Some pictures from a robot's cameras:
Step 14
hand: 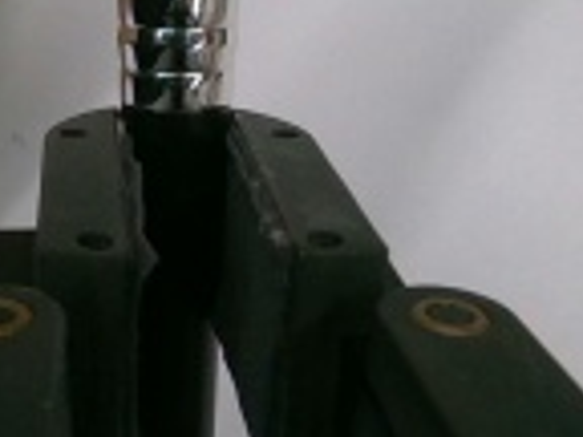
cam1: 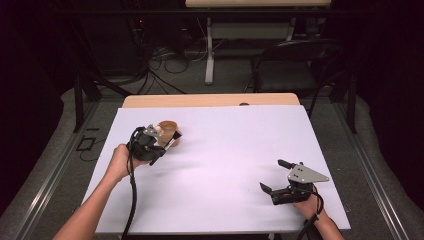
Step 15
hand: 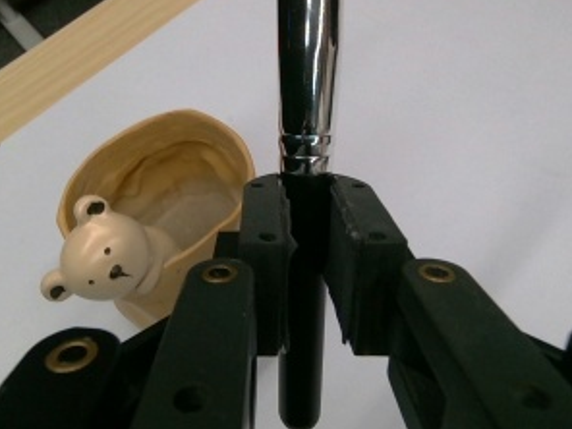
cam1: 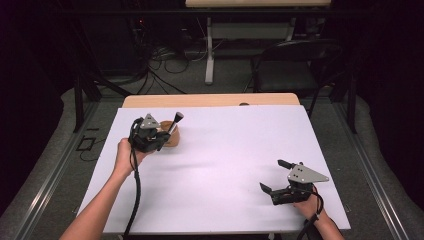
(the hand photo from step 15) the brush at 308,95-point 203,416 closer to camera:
point 203,416
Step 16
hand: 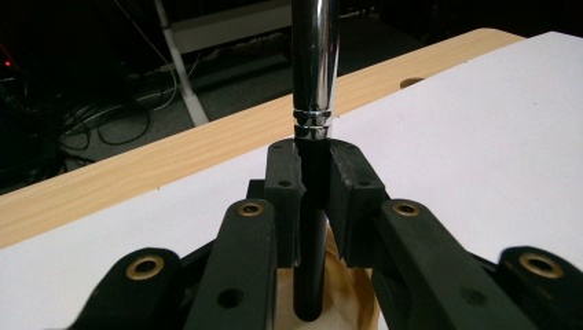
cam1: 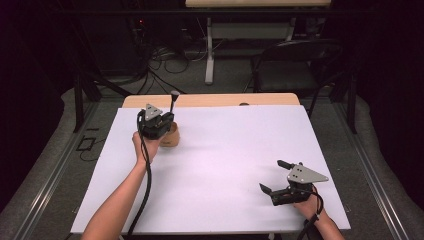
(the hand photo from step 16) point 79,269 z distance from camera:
21.7 centimeters
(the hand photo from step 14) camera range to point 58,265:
7.0 centimeters
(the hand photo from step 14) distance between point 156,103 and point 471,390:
3.7 centimeters
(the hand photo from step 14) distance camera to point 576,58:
18.8 centimeters
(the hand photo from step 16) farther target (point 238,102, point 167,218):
point 238,102
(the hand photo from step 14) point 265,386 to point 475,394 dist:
2.0 centimeters
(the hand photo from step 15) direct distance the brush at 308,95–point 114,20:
31.8 centimeters
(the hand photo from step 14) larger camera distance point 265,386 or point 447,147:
point 447,147
